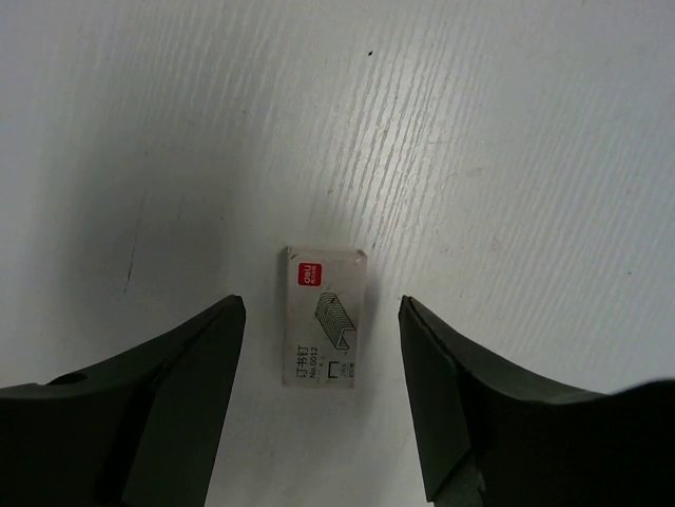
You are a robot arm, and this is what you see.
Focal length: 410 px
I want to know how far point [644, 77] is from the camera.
Roughly 6.7 inches.

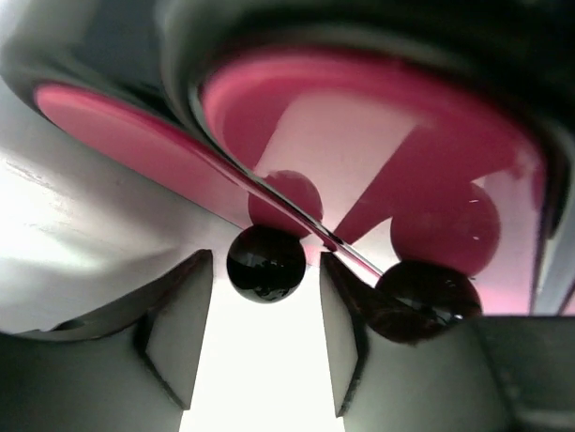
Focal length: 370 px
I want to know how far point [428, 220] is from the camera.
Roughly 3.4 inches.

